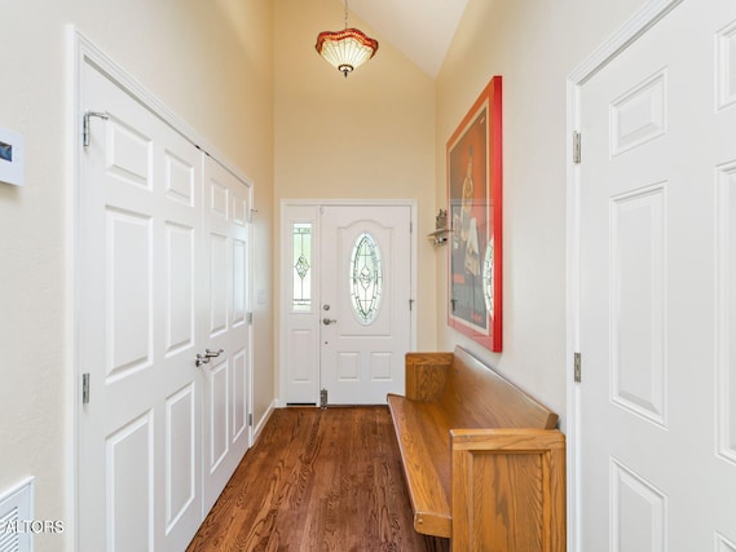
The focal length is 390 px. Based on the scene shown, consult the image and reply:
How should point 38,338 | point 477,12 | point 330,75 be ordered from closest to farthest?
point 38,338, point 477,12, point 330,75

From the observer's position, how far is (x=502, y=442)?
4.63 ft

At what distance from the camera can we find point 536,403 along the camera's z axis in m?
1.59

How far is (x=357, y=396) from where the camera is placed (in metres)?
4.04

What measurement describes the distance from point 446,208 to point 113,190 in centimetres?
264

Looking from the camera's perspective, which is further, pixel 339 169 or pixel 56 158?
pixel 339 169

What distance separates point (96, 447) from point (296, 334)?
9.20ft

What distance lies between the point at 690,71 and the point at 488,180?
1.30 meters

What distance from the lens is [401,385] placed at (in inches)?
160

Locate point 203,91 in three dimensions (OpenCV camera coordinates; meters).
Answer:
(-0.91, -1.02, 2.15)

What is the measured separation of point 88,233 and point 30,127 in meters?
0.33

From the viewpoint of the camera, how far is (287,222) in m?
4.04

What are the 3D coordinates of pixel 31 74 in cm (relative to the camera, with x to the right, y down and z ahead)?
(-87, -52, 99)

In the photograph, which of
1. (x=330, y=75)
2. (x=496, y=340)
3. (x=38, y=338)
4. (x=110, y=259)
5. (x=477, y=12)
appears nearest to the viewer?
(x=38, y=338)

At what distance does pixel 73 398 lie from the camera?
3.72 ft

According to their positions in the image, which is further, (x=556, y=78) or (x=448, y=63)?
(x=448, y=63)

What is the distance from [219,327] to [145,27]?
1538mm

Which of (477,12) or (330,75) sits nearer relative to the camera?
(477,12)

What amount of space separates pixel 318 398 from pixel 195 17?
3.31 metres

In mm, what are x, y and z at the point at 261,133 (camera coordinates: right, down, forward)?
(-957, -1281, 3522)

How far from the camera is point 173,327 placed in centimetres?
177

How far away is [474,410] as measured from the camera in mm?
2187

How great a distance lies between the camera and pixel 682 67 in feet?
3.09
